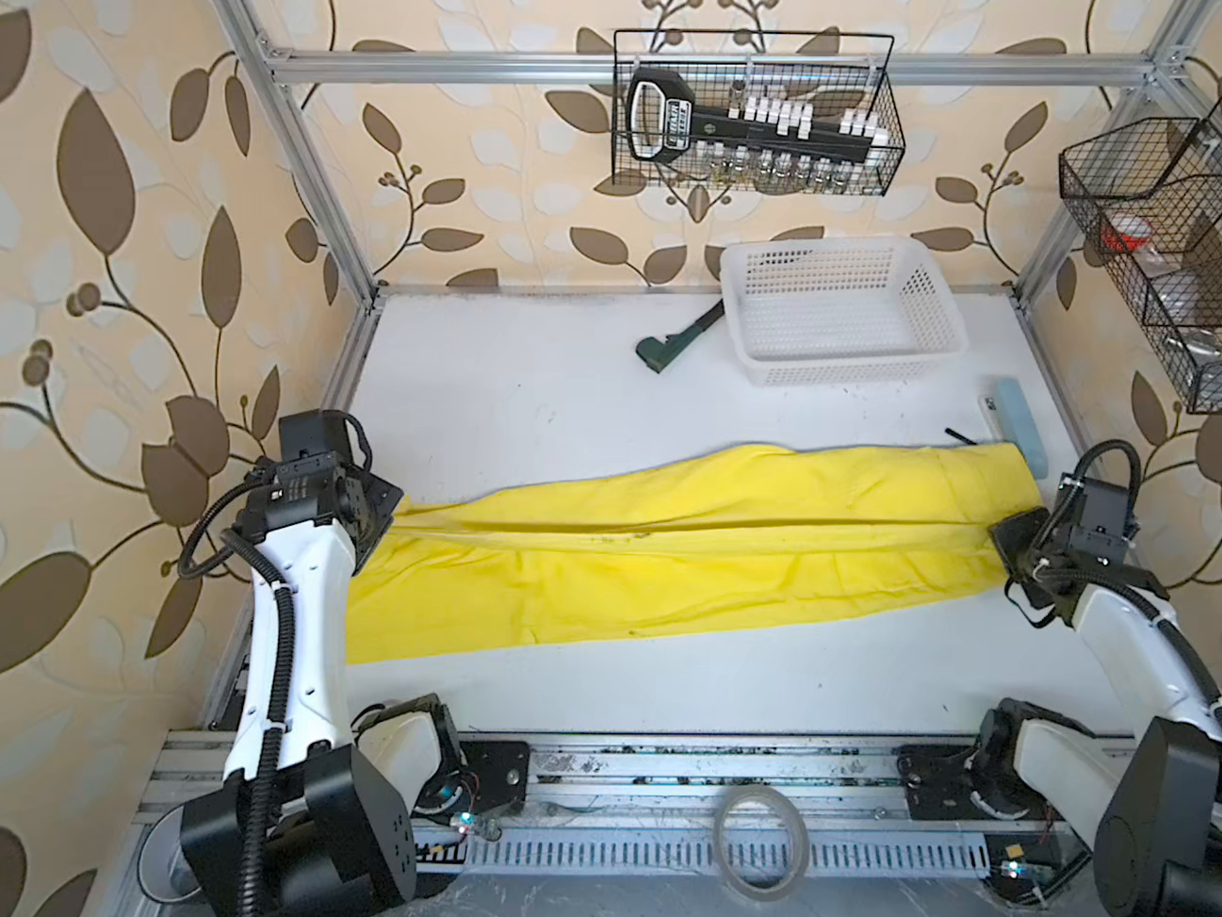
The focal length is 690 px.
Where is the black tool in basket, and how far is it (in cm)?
(666, 121), 86.6 cm
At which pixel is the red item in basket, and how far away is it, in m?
(1110, 237), 0.836 m
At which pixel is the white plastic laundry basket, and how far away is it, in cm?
(837, 310), 120.7 cm
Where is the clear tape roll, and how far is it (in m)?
(800, 838), 0.686 m
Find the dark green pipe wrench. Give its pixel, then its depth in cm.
(656, 352), 113.1 cm
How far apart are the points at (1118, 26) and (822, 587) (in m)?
0.827
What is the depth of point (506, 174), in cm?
108.5
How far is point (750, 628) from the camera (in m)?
0.869
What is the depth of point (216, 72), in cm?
86.6
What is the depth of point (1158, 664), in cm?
50.0
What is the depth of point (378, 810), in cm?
39.4
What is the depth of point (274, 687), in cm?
43.1
